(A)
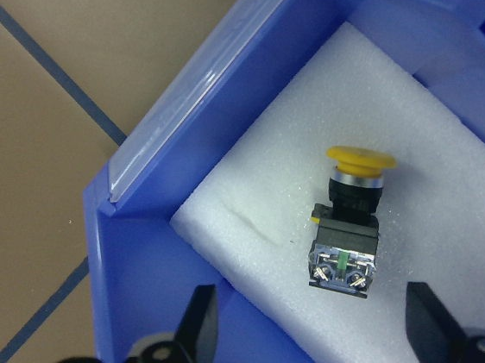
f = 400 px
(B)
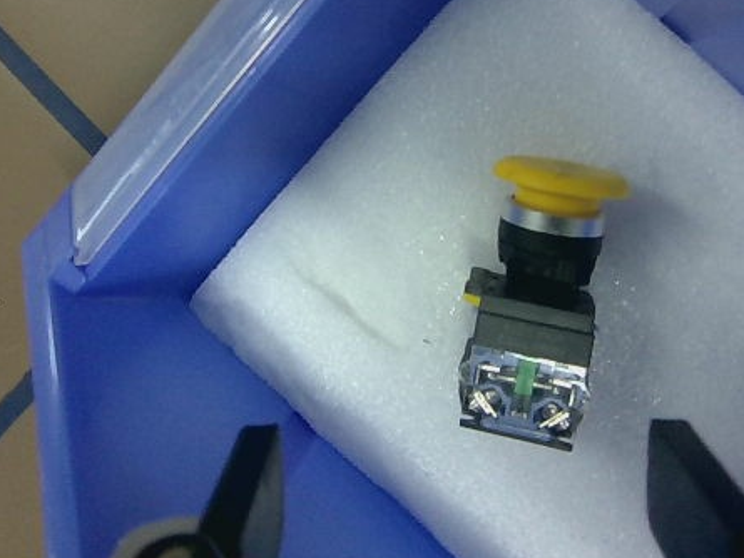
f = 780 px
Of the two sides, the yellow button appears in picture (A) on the right.
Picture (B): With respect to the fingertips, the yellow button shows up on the right side of the frame.
